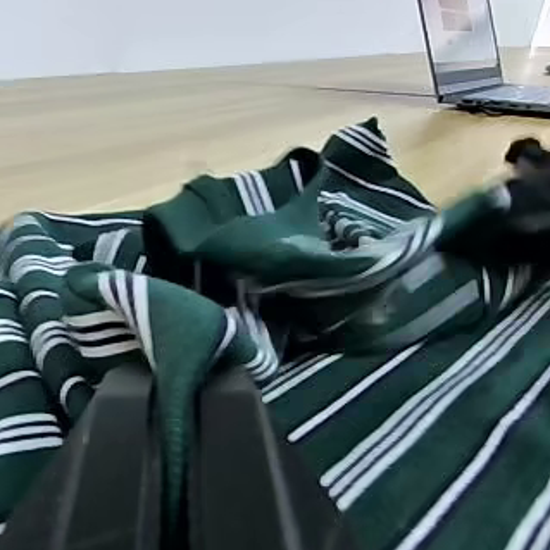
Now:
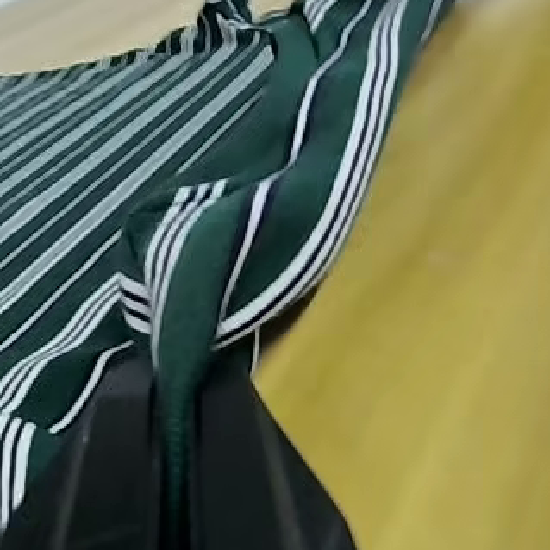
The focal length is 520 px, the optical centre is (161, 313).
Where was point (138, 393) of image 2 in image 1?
on the gripper
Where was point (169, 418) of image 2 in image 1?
on the gripper
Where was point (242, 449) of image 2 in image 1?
on the gripper
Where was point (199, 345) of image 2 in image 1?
on the gripper
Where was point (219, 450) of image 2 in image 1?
on the gripper
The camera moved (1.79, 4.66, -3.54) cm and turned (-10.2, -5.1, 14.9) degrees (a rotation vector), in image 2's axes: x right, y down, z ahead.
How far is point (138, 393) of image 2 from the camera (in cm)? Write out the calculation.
In image 1: it moves with the camera, so can't triangulate
Depth by eye ~ 7.6 cm
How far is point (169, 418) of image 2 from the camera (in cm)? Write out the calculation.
In image 1: it moves with the camera, so can't triangulate
Depth by eye ~ 7.5 cm
